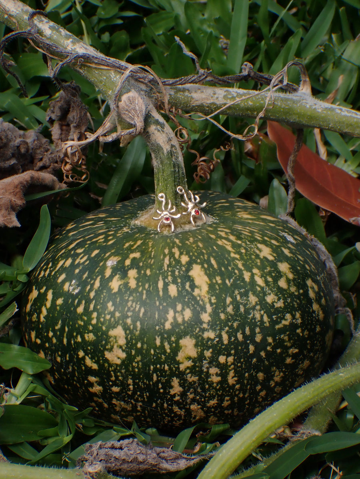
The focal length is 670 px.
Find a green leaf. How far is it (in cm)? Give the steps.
Pixel: (126, 170)
Edges: (106, 205), (143, 139)
Size in the image = sqrt((143 - 106)^2 + (205 - 139)^2) = 76 px
True size ≈ 5.2 cm
Distance = focal length * true size / size in the image = 670 * 5.2 / 76 = 45.8 cm
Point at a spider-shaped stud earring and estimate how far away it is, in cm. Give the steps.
Pixel: (192, 205)
Edges: (180, 186), (202, 222)
Size in the image = sqrt((202 - 180)^2 + (222 - 186)^2) = 42 px
True size ≈ 2.3 cm
Distance = focal length * true size / size in the image = 670 * 2.3 / 42 = 36.7 cm
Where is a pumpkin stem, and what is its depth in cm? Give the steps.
Pixel: (161, 162)
Edges: (134, 89), (178, 227)
Size in the image = sqrt((178 - 134)^2 + (227 - 89)^2) = 145 px
True size ≈ 8.0 cm
Distance = focal length * true size / size in the image = 670 * 8.0 / 145 = 37.0 cm
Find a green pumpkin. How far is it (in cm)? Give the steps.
Pixel: (180, 314)
Edges: (24, 319), (331, 309)
Size in the image = sqrt((331 - 24)^2 + (319 - 309)^2) = 307 px
True size ≈ 15.6 cm
Distance = focal length * true size / size in the image = 670 * 15.6 / 307 = 34.0 cm
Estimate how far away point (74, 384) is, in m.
0.345
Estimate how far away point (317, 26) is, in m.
0.497
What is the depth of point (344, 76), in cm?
49.6
